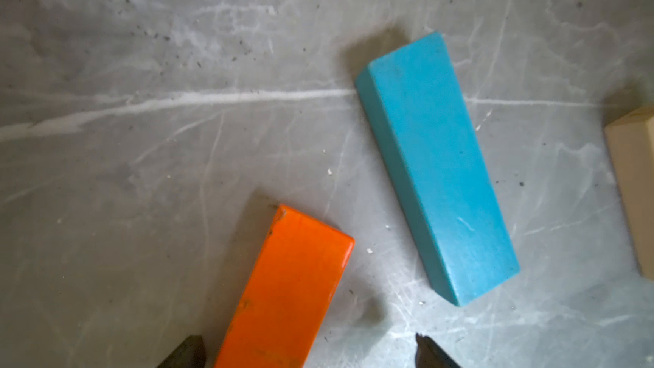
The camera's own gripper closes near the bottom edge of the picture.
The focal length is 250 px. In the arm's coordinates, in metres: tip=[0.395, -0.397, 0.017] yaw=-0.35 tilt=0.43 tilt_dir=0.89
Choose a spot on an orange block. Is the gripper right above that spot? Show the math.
Orange block: pixel (278, 321)
Going straight down, the gripper lands at: (305, 350)
Offset right in the picture ≈ -0.010 m
Offset up in the picture ≈ 0.015 m
Picture right, in the arm's axes = (cos(yaw), sin(yaw)) = (cos(-0.35), sin(-0.35)) = (0.939, -0.343)
Picture up, in the arm's axes = (-sin(yaw), cos(yaw)) = (0.343, 0.939)
Move = offset right · picture right + offset up · picture up = -0.010 · (0.939, -0.343) + 0.015 · (0.343, 0.939) = (-0.004, 0.018) m
New position = tip + move = (0.395, -0.397) + (-0.004, 0.018) = (0.391, -0.379) m
Distance to move = √((-0.004)² + 0.018²) = 0.018 m
Lined up (within 0.02 m)? 0.018 < 0.02, so yes
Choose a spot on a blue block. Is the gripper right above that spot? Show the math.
Blue block: pixel (435, 167)
Going straight down, the gripper lands at: (305, 350)
Offset right in the picture ≈ 0.047 m
Offset up in the picture ≈ 0.063 m
Picture right, in the arm's axes = (cos(yaw), sin(yaw)) = (cos(-0.35), sin(-0.35)) = (0.939, -0.343)
Picture up, in the arm's axes = (-sin(yaw), cos(yaw)) = (0.343, 0.939)
Move = offset right · picture right + offset up · picture up = 0.047 · (0.939, -0.343) + 0.063 · (0.343, 0.939) = (0.066, 0.043) m
New position = tip + move = (0.395, -0.397) + (0.066, 0.043) = (0.461, -0.354) m
Distance to move = √(0.066² + 0.043²) = 0.079 m
Lined up (within 0.02 m)? 0.079 ≥ 0.02, so no
